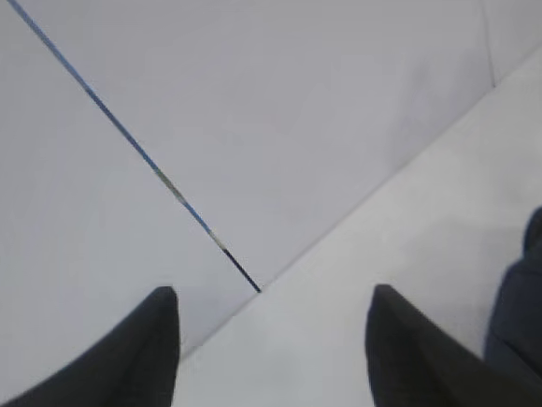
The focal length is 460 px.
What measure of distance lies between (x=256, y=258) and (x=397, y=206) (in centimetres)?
16.6

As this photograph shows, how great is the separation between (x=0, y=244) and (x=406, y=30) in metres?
0.410

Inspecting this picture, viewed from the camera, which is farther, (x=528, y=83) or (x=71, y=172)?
(x=528, y=83)

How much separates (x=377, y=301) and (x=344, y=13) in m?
0.361

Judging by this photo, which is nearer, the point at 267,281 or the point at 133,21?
the point at 133,21

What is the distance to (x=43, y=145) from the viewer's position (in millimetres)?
316

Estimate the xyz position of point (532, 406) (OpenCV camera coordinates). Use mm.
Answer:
(38, 30, 69)

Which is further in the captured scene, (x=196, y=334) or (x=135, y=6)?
(x=196, y=334)

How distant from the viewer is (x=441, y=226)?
466mm

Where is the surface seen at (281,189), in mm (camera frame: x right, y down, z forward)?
(11, -14, 456)

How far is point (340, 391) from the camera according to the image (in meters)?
0.389

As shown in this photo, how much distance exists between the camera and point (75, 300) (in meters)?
0.381

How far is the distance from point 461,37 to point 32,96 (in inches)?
17.46

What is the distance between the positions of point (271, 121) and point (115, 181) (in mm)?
146

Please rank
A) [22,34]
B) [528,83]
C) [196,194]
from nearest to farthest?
[22,34], [196,194], [528,83]

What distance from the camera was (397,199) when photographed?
51.1 cm

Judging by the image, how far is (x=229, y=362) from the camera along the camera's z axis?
44.5 cm

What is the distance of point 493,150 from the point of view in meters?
0.510

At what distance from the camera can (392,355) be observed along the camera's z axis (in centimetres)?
9.6

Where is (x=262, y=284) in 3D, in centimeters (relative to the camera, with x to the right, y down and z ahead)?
(-1.0, 8.7, 49.3)

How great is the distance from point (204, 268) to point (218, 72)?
0.611 feet

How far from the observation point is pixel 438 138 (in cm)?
55.4

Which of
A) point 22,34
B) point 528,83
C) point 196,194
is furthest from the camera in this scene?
point 528,83
